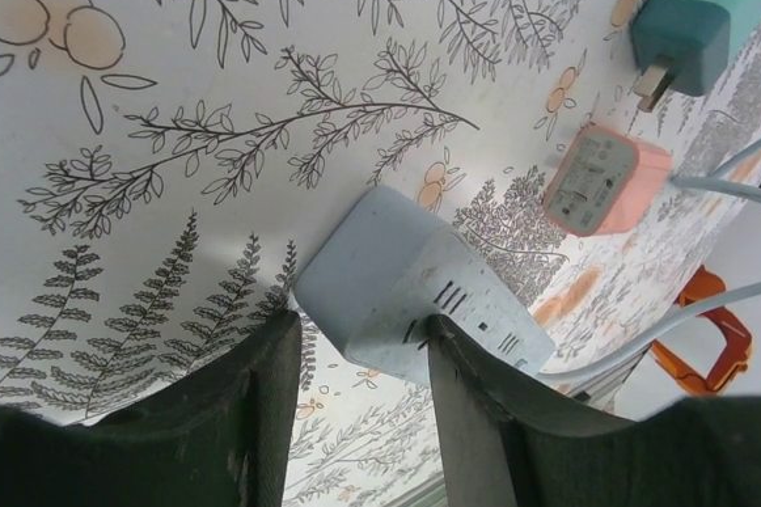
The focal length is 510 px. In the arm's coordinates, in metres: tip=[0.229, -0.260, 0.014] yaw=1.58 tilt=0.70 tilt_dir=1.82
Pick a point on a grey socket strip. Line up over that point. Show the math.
Grey socket strip: at (393, 281)
Where the gripper would land: (359, 319)
Error right in the picture ≈ 0.002 m
Error up in the picture ≈ 0.022 m
Picture right, in the arm's axes = (cos(yaw), sin(yaw)) = (cos(1.58), sin(1.58)) = (-0.009, 1.000)
Picture up, in the arm's axes = (-sin(yaw), cos(yaw)) = (-1.000, -0.009)
Move = error right × picture right + error up × picture up = 0.002 × (-0.009, 1.000) + 0.022 × (-1.000, -0.009) = (-0.022, 0.002) m
Goal = tip + move = (0.229, -0.260) + (-0.022, 0.002) = (0.207, -0.258) m
Length of the move = √((-0.022)² + 0.002²) = 0.022 m
Already lined up (within 0.02 m)? 0.022 ≥ 0.02, so no
